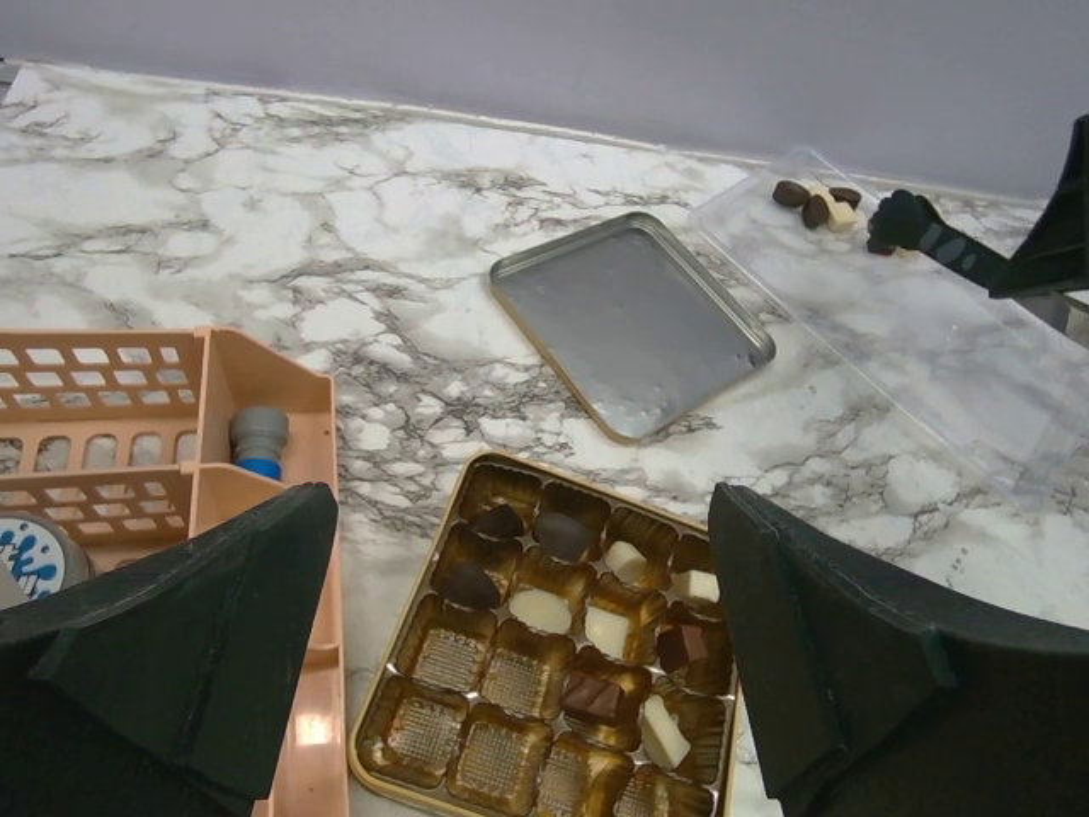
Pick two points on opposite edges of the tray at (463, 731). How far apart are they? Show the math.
Real span ≈ 17.9 cm
Edges: (405, 609), (734, 731)
Span in the image = sqrt((734 - 405)^2 + (731 - 609)^2) = 351 px
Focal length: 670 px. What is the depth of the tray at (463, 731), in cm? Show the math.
Distance = focal length * real span / span in the image = 670 * 17.9 / 351 = 34.2 cm
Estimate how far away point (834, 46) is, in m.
0.63
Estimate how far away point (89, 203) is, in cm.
48.5
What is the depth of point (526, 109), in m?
0.65
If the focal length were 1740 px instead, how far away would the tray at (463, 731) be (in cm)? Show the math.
Distance = focal length * real span / span in the image = 1740 * 17.9 / 351 = 88.7 cm
